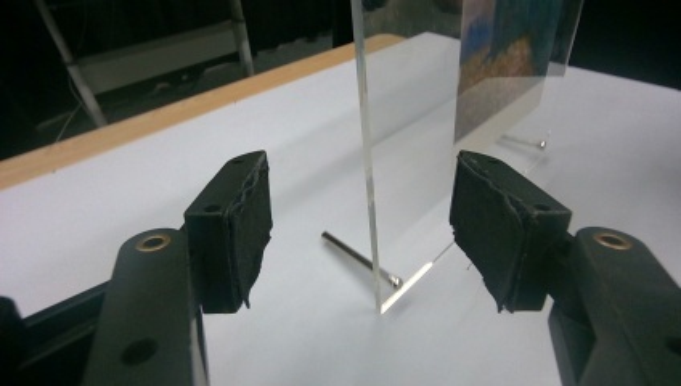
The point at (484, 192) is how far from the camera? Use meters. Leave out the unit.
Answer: 0.092
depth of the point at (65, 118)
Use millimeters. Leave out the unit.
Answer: 1512
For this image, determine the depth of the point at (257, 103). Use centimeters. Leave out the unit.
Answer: 43.5
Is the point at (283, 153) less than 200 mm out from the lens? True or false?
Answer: false
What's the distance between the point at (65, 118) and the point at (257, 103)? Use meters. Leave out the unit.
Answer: 1.557
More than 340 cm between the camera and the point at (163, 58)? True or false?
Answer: false
